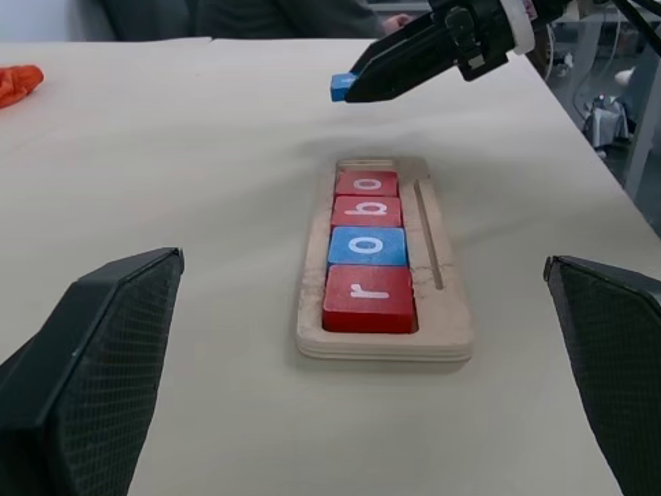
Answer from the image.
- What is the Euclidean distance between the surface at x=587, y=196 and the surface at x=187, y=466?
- Approximately 9.9 inches.
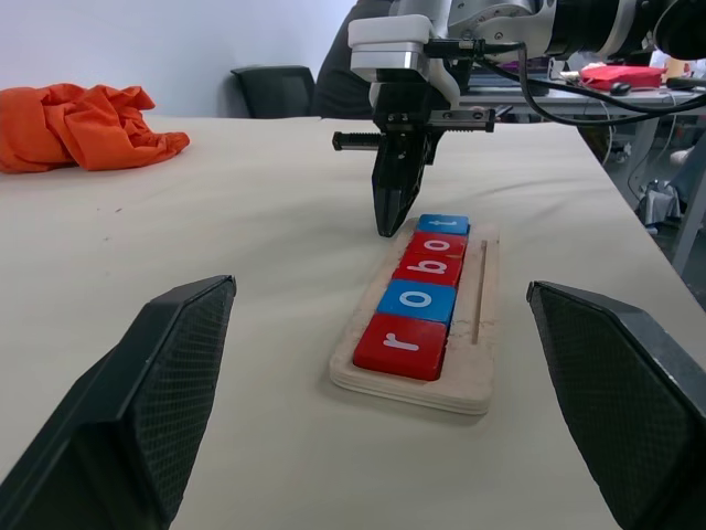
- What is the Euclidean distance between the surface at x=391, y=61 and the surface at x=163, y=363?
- Approximately 8.9 inches.
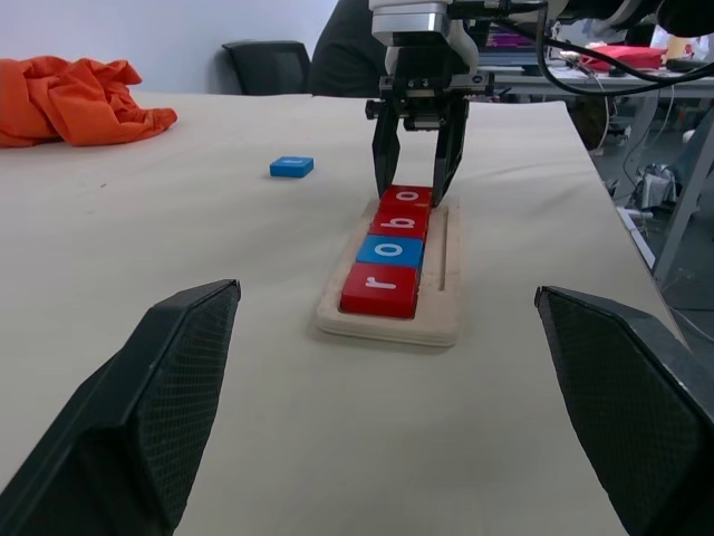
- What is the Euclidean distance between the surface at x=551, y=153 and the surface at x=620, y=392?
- Approximately 17.6 inches.
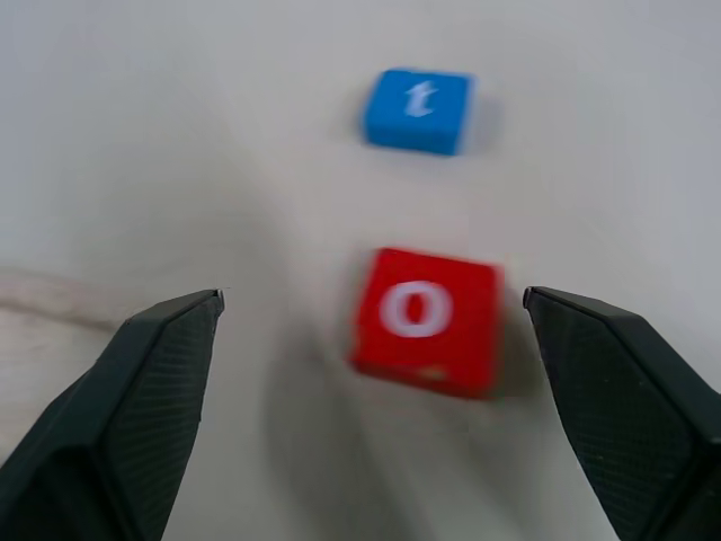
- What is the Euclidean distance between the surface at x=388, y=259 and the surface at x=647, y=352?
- Approximately 2.4 inches.
